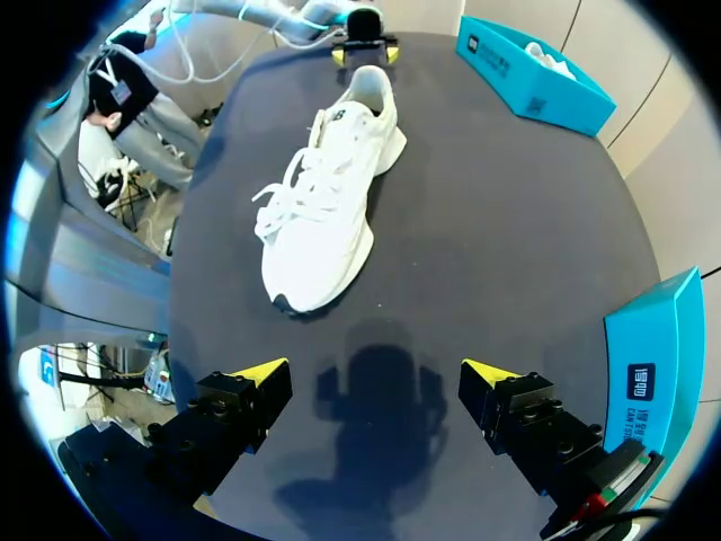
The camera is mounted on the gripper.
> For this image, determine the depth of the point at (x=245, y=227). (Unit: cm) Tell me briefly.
The scene depth at the point at (x=245, y=227) is 27.8 centimeters.
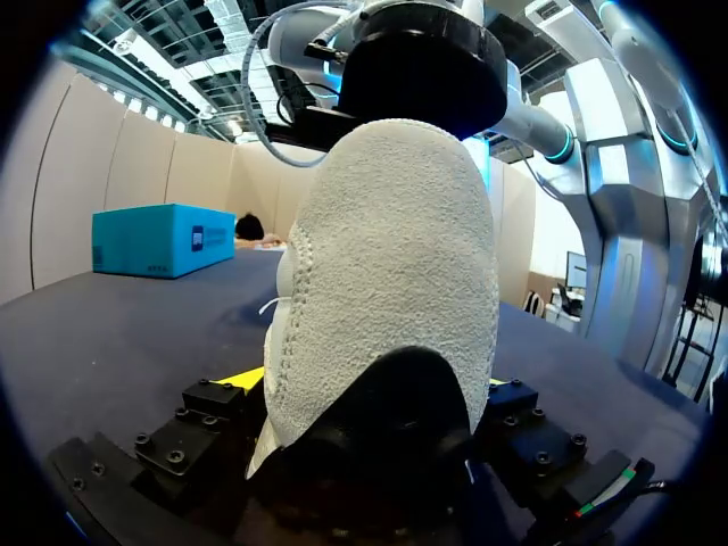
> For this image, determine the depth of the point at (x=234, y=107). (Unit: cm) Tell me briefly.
The scene depth at the point at (x=234, y=107) is 359.6 centimeters.
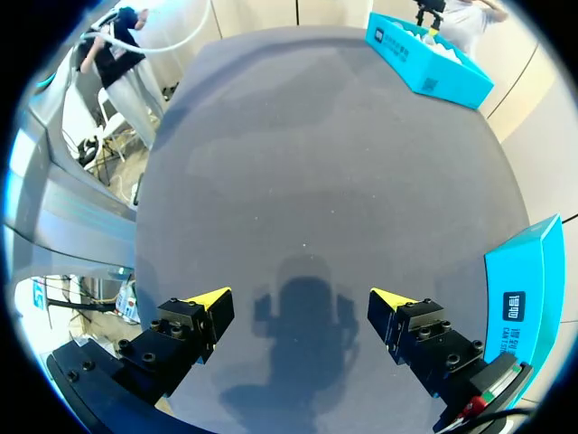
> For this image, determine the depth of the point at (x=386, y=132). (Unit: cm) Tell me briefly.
The scene depth at the point at (x=386, y=132) is 29.5 centimeters.
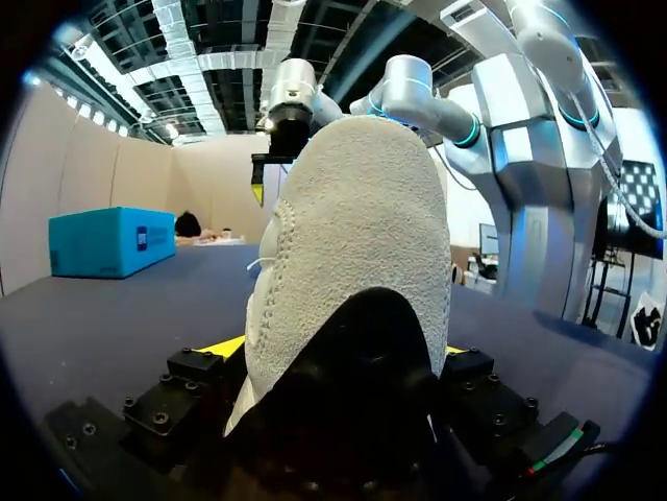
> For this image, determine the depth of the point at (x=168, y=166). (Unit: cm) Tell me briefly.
The scene depth at the point at (x=168, y=166) is 196.9 centimeters.
